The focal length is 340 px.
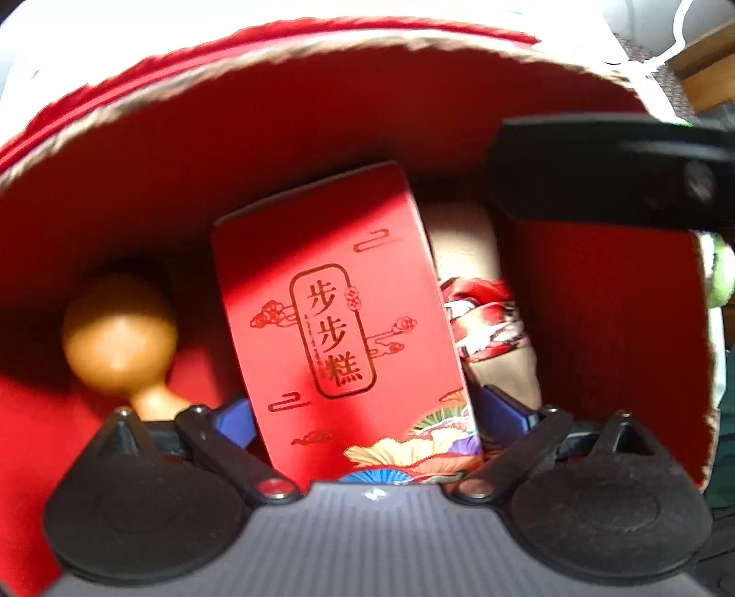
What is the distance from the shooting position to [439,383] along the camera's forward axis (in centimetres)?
12.4

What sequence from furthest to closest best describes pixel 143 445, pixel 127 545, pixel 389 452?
pixel 389 452 > pixel 143 445 > pixel 127 545

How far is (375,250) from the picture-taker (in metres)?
0.126

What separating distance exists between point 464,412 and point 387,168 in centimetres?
9.8

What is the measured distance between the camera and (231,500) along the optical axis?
54 millimetres

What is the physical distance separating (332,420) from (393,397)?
25 millimetres

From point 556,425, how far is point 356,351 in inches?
2.93

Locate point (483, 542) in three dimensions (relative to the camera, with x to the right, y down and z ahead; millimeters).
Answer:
(19, 39, 46)

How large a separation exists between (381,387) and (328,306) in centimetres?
3.6

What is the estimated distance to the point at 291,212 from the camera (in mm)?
128

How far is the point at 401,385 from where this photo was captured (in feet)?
0.410

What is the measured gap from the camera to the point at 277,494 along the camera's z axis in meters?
0.059

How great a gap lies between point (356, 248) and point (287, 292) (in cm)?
3.1

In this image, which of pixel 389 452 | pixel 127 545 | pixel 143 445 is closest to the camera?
pixel 127 545

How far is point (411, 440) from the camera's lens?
0.123m

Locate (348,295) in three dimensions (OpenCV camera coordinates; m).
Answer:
(-0.010, -0.005, 0.127)

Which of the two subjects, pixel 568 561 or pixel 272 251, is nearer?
pixel 568 561

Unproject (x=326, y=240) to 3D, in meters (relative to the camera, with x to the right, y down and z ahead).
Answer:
(-0.018, -0.026, 0.127)

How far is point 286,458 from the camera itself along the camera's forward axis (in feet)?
0.404

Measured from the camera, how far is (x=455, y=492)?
61mm

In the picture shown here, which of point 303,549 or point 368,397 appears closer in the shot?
point 303,549

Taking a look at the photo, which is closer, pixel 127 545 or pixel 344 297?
pixel 127 545

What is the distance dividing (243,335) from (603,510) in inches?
5.12
